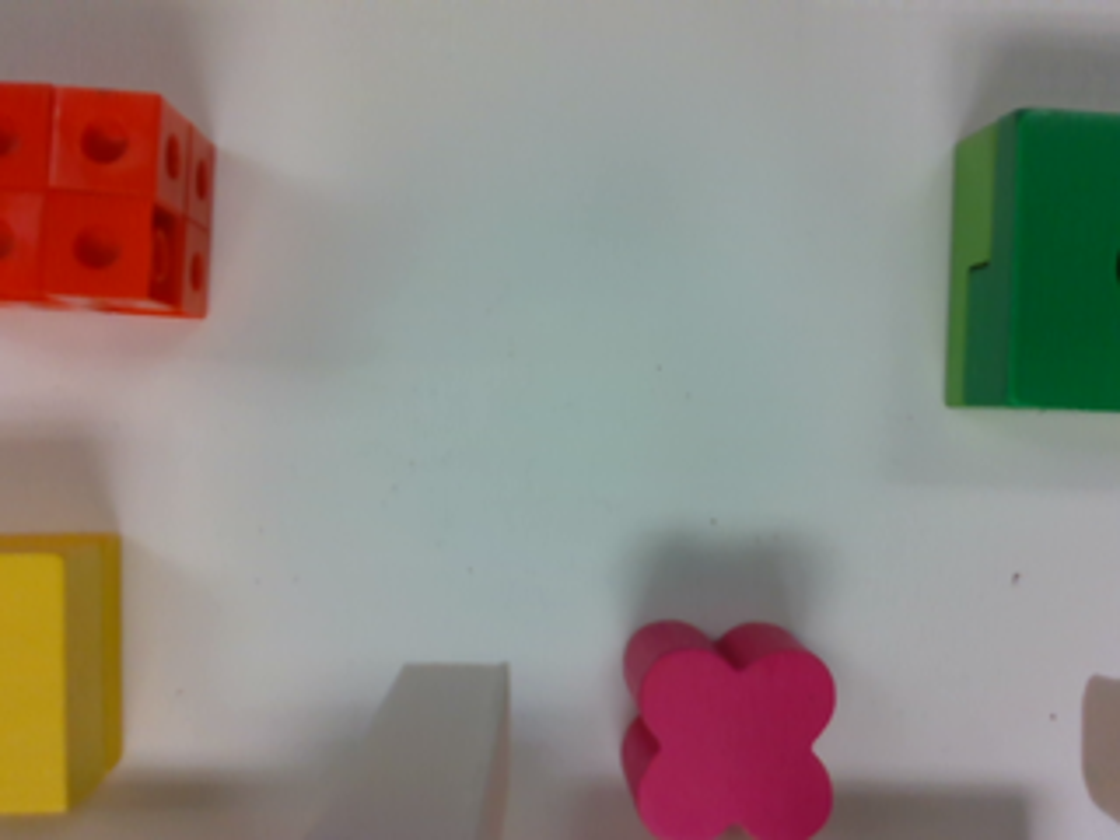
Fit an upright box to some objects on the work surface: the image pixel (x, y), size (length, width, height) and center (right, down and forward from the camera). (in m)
red cube block: [110, 253]; [0.021, 0.020, 0.037]; [-0.084, -0.031, 0.215] m
red cube block: [194, 299]; [0.018, 0.002, 0.016]; [-0.076, -0.031, 0.226] m
red cube block: [201, 159]; [0.018, 0.002, 0.016]; [-0.075, -0.050, 0.226] m

